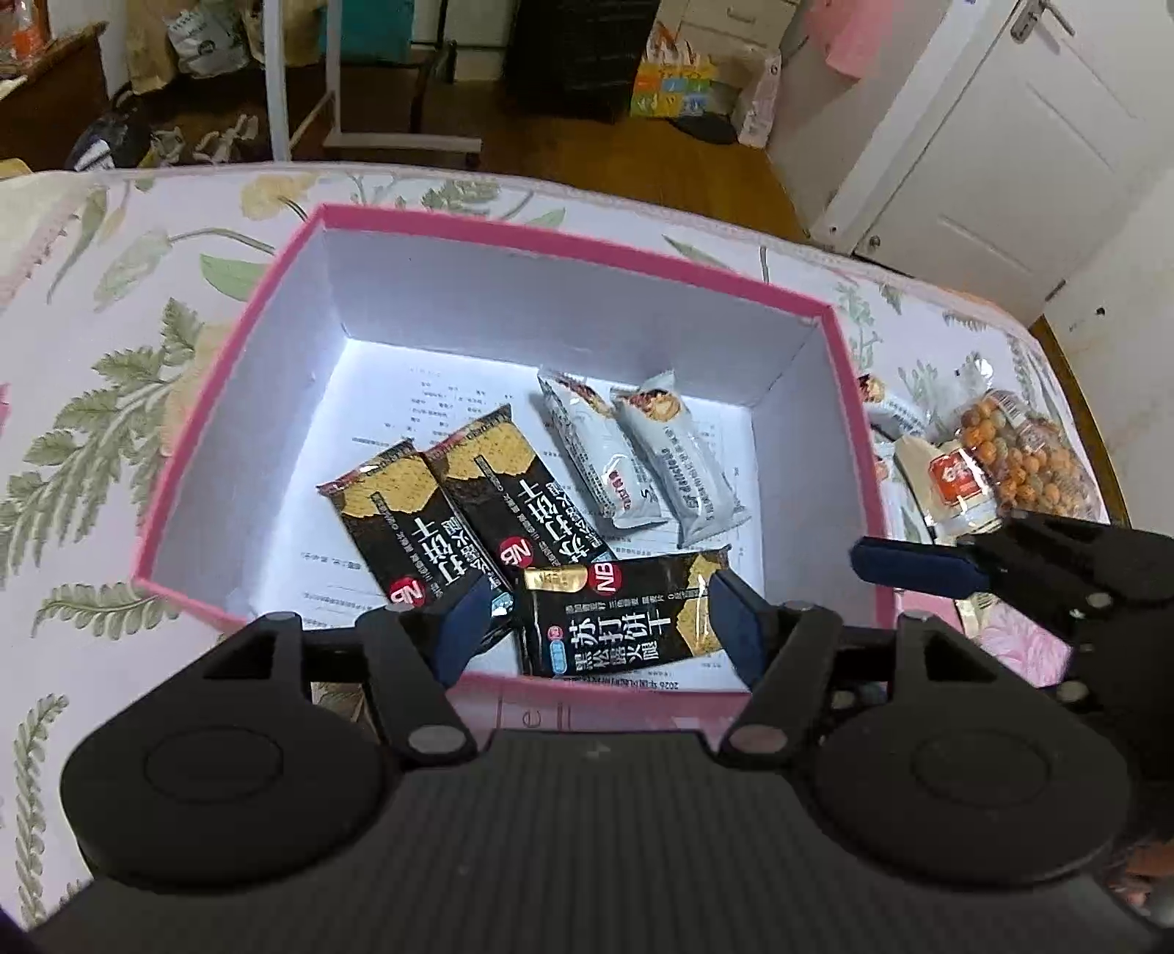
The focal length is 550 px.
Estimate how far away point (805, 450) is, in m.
0.289
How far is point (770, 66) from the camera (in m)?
1.290
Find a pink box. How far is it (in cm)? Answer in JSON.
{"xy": [389, 326], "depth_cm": 31.0}
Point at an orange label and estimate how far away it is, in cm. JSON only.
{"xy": [952, 472], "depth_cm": 33.7}
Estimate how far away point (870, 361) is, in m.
0.424
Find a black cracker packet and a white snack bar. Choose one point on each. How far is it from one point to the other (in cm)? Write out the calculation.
Black cracker packet: pixel (625, 614), depth ≈ 25.9 cm
White snack bar: pixel (706, 508), depth ≈ 29.9 cm
Difference across the image ≈ 6.7 cm
Depth difference = 29.9 - 25.9 = 4.0 cm
Straight-line distance = sqrt(difference across the image^2 + depth difference^2) = sqrt(6.7^2 + 4.0^2) = 7.8 cm
